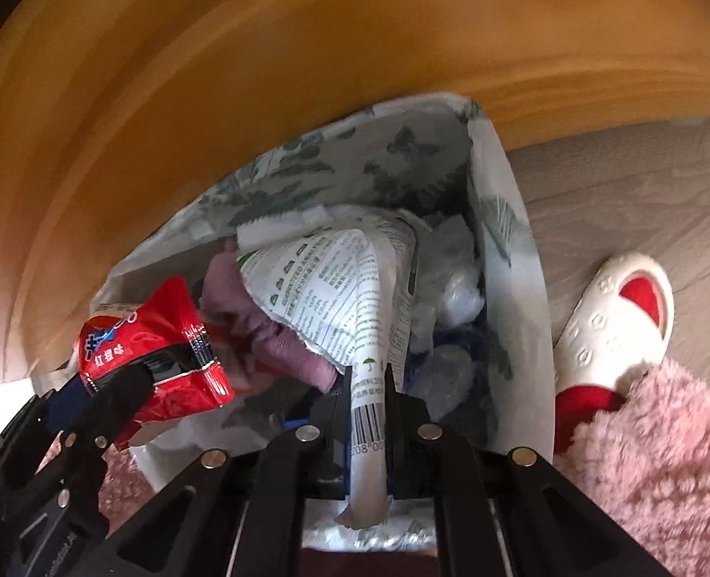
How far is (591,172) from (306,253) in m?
0.278

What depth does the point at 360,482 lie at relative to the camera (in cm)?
6.5

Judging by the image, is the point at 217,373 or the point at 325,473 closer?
the point at 325,473

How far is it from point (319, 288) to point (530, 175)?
0.223m

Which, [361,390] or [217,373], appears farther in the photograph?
[217,373]

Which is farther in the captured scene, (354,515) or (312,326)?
(312,326)

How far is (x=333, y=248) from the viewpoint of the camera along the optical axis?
0.116 meters

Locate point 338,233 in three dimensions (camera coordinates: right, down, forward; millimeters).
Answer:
(-6, -22, 117)

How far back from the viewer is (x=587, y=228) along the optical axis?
220 millimetres

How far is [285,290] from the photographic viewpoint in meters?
0.123

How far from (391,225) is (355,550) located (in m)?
0.178

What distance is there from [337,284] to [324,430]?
0.054m

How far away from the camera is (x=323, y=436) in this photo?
7.6 cm

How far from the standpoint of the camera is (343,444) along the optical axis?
0.075 metres

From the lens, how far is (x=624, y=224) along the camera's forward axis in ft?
0.678

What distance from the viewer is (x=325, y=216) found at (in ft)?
0.449

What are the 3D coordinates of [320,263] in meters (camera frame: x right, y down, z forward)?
(-0.013, -0.010, 0.117)
